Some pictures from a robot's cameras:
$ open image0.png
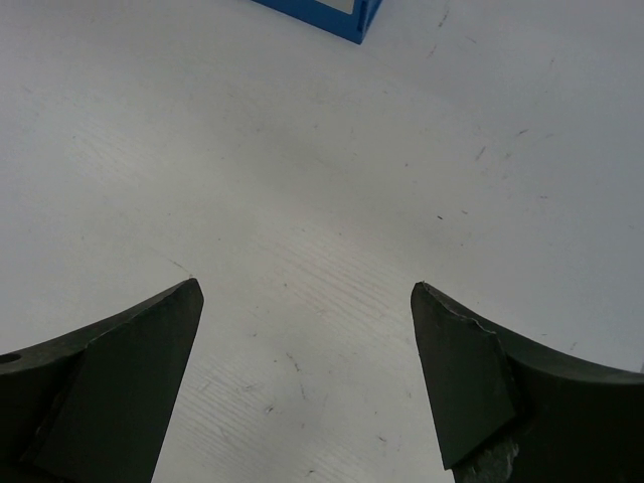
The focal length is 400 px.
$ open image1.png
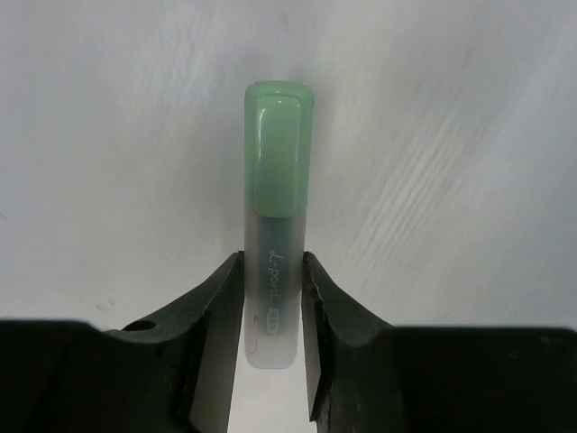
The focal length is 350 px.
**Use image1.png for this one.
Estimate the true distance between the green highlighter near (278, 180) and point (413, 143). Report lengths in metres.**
approximately 0.076 m

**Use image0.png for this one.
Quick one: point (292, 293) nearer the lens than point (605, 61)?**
yep

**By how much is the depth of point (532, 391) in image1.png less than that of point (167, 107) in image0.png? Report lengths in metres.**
0.299 m

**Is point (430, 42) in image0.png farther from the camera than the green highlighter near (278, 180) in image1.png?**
yep

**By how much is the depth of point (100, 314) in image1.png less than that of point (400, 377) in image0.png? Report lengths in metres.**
0.088 m

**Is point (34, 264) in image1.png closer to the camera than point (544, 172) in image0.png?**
yep

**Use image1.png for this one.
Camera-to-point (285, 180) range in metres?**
approximately 0.124 m

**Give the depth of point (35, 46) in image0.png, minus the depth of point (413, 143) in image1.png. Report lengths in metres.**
0.172 m

